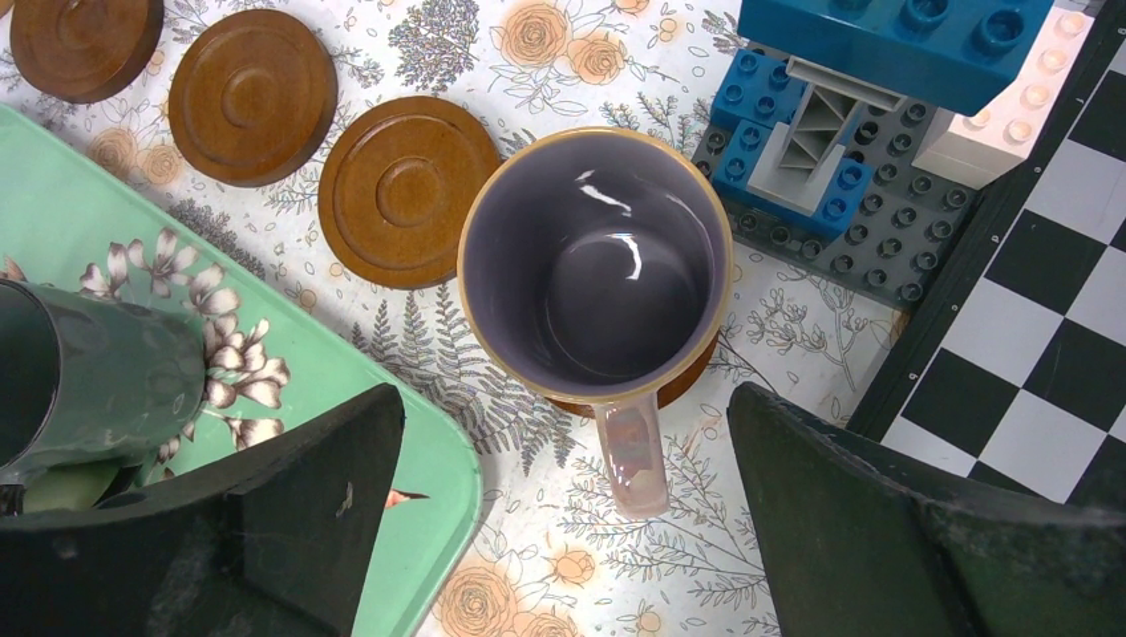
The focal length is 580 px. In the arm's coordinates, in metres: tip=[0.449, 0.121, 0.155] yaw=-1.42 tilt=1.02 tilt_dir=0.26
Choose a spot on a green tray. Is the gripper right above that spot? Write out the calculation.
Green tray: at (76, 218)
Where the gripper would land: (581, 396)
Offset right in the picture ≈ -0.349 m
Offset up in the picture ≈ 0.119 m
Picture right, in the arm's axes = (cos(yaw), sin(yaw)) = (cos(-1.42), sin(-1.42)) = (0.150, -0.989)
Picture up, in the arm's axes = (-sin(yaw), cos(yaw)) = (0.989, 0.150)
Move = offset right × picture right + offset up × picture up = -0.349 × (0.150, -0.989) + 0.119 × (0.989, 0.150) = (0.065, 0.363) m
Target = tip + move = (0.449, 0.121) + (0.065, 0.363) = (0.514, 0.484) m
Length of the move = √(0.065² + 0.363²) = 0.369 m
Lined up (within 0.02 m)? 0.369 ≥ 0.02, so no
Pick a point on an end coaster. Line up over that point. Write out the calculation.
End coaster: at (251, 98)
Where the gripper would land: (581, 396)
Offset right in the picture ≈ -0.222 m
Offset up in the picture ≈ 0.184 m
Picture right, in the arm's axes = (cos(yaw), sin(yaw)) = (cos(-1.42), sin(-1.42)) = (0.150, -0.989)
Picture up, in the arm's axes = (-sin(yaw), cos(yaw)) = (0.989, 0.150)
Move = offset right × picture right + offset up × picture up = -0.222 × (0.150, -0.989) + 0.184 × (0.989, 0.150) = (0.149, 0.247) m
Target = tip + move = (0.449, 0.121) + (0.149, 0.247) = (0.598, 0.368) m
Length of the move = √(0.149² + 0.247²) = 0.288 m
Lined up before moving (within 0.02 m)? 0.288 ≥ 0.02, so no
